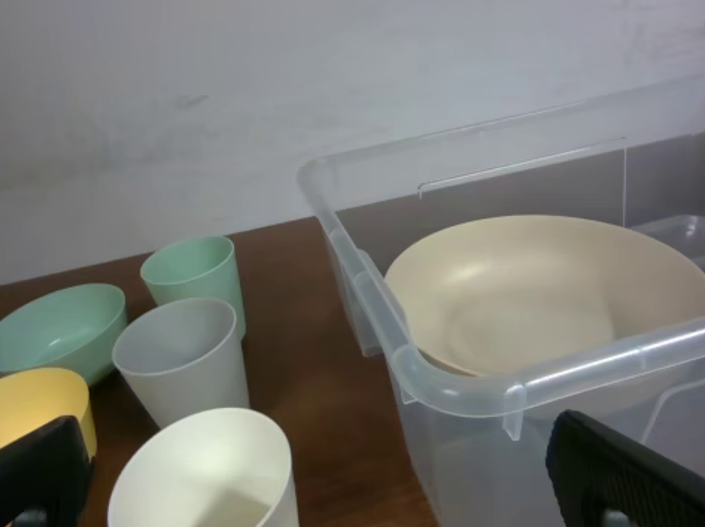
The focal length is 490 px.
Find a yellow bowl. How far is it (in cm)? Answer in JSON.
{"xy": [21, 401], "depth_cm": 34.0}
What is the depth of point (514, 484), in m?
0.196
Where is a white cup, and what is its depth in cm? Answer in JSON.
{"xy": [178, 350], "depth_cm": 33.2}
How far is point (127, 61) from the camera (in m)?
0.523
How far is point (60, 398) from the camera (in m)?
0.339
